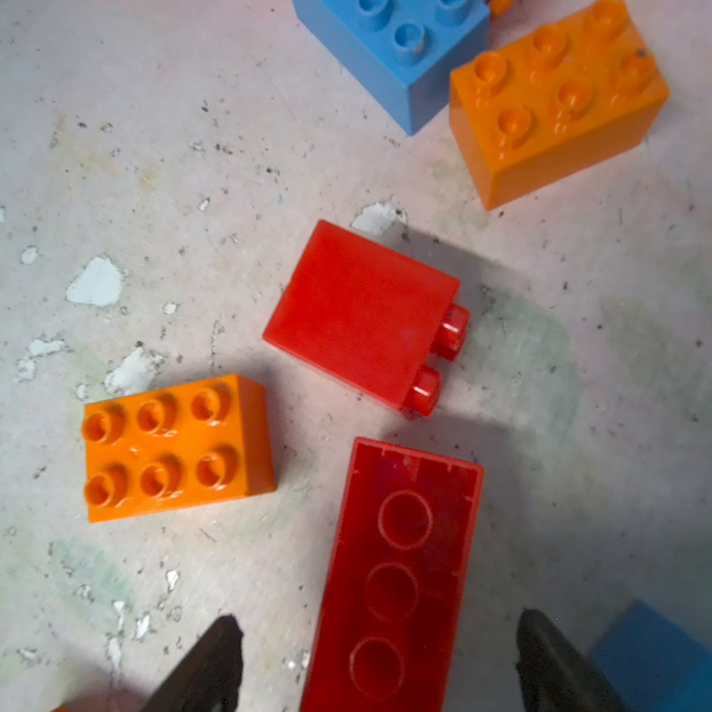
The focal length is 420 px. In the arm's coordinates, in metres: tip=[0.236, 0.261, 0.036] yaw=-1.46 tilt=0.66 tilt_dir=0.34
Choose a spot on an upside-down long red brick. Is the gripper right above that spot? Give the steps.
Upside-down long red brick: pixel (393, 573)
Spot straight below the gripper: (374, 622)
Offset right in the image ≈ 0.004 m
Offset up in the image ≈ 0.010 m
Image right, in the arm's axes = (cos(yaw), sin(yaw)) = (cos(-1.46), sin(-1.46)) = (0.111, -0.994)
Image up, in the arm's axes = (-sin(yaw), cos(yaw)) = (0.994, 0.111)
Move = offset right × image right + offset up × image up = 0.004 × (0.111, -0.994) + 0.010 × (0.994, 0.111) = (0.010, -0.003) m
Goal = tip + move = (0.236, 0.261) + (0.010, -0.003) = (0.246, 0.258) m
Length of the move = √(0.010² + (-0.003)²) = 0.010 m
Lined up (within 0.02 m)? 0.010 < 0.02, so yes
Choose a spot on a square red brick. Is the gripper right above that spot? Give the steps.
Square red brick: pixel (360, 319)
Spot straight below the gripper: (374, 622)
Offset right in the image ≈ -0.002 m
Offset up in the image ≈ 0.066 m
Image right, in the arm's axes = (cos(yaw), sin(yaw)) = (cos(-1.46), sin(-1.46)) = (0.111, -0.994)
Image up, in the arm's axes = (-sin(yaw), cos(yaw)) = (0.994, 0.111)
Move = offset right × image right + offset up × image up = -0.002 × (0.111, -0.994) + 0.066 × (0.994, 0.111) = (0.065, 0.009) m
Goal = tip + move = (0.236, 0.261) + (0.065, 0.009) = (0.301, 0.270) m
Length of the move = √(0.065² + 0.009²) = 0.066 m
Lined up (within 0.02 m)? 0.066 ≥ 0.02, so no
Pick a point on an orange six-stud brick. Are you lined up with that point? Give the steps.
Orange six-stud brick: pixel (176, 445)
Spot straight below the gripper: (374, 622)
Offset right in the image ≈ -0.056 m
Offset up in the image ≈ 0.039 m
Image right, in the arm's axes = (cos(yaw), sin(yaw)) = (cos(-1.46), sin(-1.46)) = (0.111, -0.994)
Image up, in the arm's axes = (-sin(yaw), cos(yaw)) = (0.994, 0.111)
Move = offset right × image right + offset up × image up = -0.056 × (0.111, -0.994) + 0.039 × (0.994, 0.111) = (0.033, 0.060) m
Goal = tip + move = (0.236, 0.261) + (0.033, 0.060) = (0.269, 0.321) m
Length of the move = √(0.033² + 0.060²) = 0.068 m
Lined up (within 0.02 m)? 0.068 ≥ 0.02, so no
